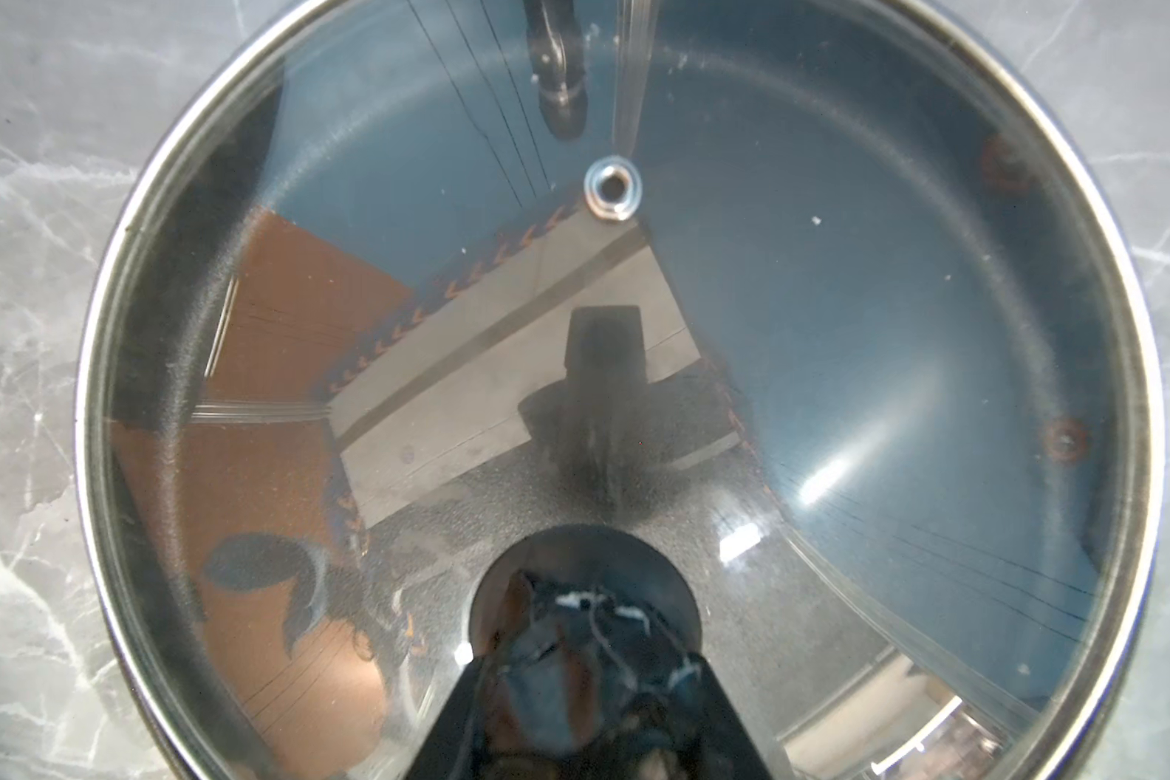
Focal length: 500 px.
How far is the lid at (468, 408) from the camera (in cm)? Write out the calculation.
Actual size ≈ 26.8 cm
Edges: (79, 408), (1159, 409)
Apparent size = √((1159 − 79)² + (409 − 408)²) = 1080 px
Distance from the camera = focal length × actual size ÷ apparent size = 500 × 26.8 ÷ 1080 = 12.4 cm
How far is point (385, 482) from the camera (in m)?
0.13
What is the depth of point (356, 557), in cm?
13.5
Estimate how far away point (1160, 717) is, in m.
0.14
